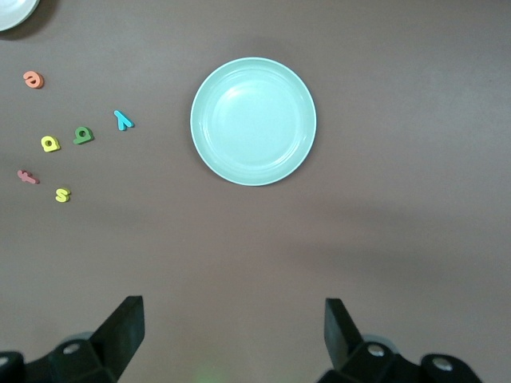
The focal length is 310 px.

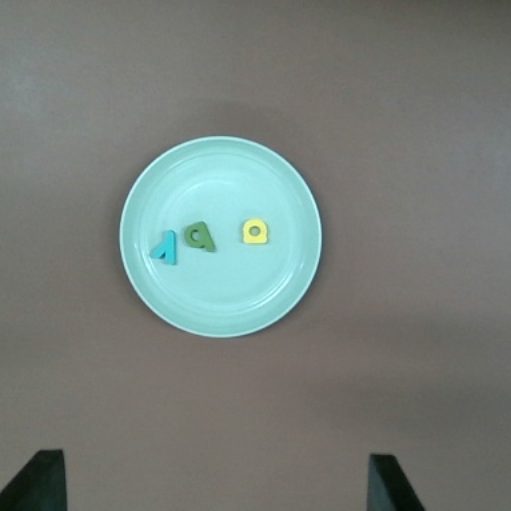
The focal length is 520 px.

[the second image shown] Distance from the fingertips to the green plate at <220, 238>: 379 mm.
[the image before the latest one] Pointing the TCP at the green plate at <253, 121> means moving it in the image up.
